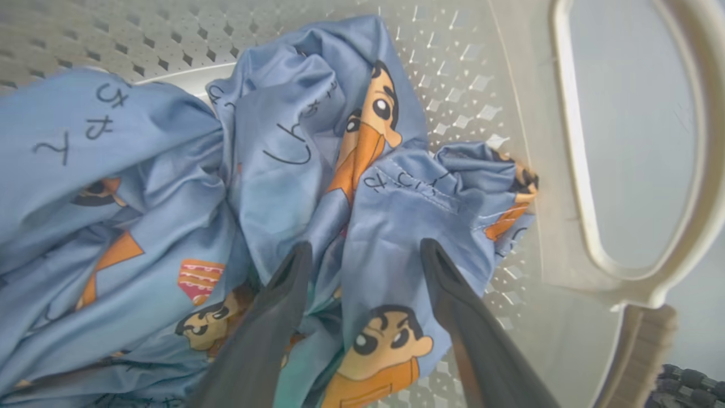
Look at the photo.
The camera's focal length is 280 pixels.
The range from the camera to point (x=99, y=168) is 3.5 inches.
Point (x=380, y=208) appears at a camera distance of 4.2 inches.
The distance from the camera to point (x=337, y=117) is 4.7 inches.
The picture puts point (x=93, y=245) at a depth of 4.0 inches.
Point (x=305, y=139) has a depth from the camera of 4.1 inches.
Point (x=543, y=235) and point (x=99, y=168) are 6.7 inches apart.
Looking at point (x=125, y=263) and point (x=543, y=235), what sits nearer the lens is point (x=125, y=263).
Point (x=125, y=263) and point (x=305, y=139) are 3.1 inches apart.
